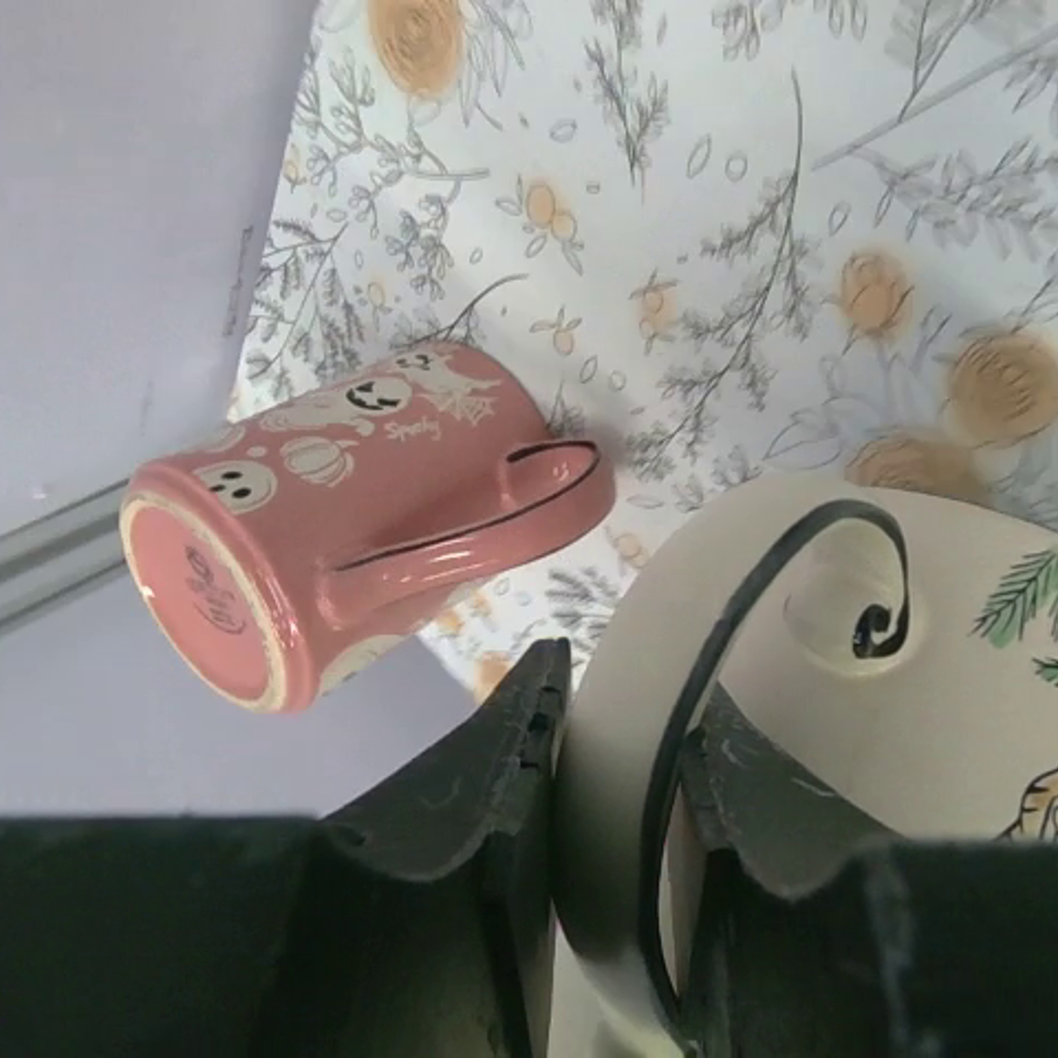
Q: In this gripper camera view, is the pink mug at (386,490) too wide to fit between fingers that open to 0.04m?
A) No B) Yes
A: B
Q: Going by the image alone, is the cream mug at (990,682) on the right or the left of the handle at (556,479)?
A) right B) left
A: A
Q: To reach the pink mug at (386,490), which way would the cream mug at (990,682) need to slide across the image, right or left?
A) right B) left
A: B
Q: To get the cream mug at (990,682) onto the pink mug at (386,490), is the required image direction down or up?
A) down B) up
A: B
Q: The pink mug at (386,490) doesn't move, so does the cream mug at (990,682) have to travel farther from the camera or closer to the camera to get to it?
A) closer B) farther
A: B
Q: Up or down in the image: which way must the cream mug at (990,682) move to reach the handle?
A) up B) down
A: A
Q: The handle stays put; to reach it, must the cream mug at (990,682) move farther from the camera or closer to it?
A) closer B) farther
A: B
